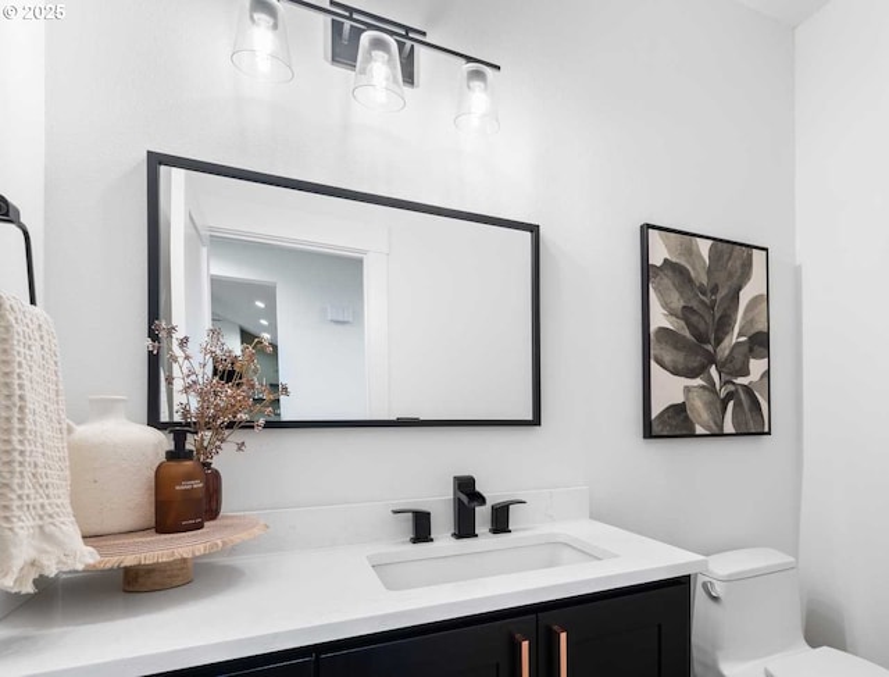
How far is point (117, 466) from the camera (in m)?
1.016
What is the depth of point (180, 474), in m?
1.024
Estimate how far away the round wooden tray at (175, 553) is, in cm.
99.3
